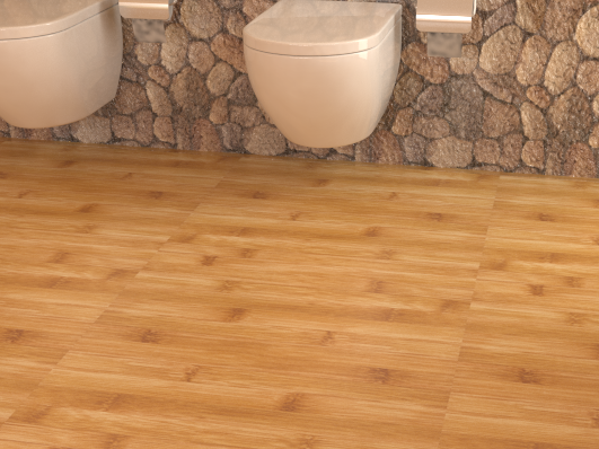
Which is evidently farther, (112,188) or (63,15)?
(112,188)

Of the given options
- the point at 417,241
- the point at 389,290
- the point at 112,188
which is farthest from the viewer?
the point at 112,188

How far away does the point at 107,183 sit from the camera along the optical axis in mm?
3096

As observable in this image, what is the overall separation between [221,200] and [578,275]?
1067mm

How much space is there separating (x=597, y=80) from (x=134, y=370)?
1.60 metres

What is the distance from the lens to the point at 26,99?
2901 millimetres

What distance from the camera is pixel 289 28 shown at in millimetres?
2674

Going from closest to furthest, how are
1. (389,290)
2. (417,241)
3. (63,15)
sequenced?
(389,290)
(417,241)
(63,15)

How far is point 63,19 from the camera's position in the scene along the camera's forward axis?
2837mm

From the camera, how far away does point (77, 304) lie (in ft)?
7.85

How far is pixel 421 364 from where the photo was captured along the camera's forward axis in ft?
6.86

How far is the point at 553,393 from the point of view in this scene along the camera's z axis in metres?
1.98

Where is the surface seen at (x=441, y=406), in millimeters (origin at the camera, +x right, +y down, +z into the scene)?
(281, 360, 1949)

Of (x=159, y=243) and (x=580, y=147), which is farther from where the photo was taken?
(x=580, y=147)

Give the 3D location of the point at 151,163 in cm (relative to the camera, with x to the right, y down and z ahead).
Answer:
(-47, -19, 325)

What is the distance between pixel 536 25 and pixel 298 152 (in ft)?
2.76

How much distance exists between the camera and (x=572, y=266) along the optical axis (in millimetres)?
2486

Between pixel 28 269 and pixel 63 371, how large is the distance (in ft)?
1.73

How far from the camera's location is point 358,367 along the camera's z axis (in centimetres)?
209

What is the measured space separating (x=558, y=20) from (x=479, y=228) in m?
0.65

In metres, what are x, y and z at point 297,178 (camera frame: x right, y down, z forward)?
(-0.01, -0.14, 3.09)

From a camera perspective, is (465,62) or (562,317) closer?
(562,317)

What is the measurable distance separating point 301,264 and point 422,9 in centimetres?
80
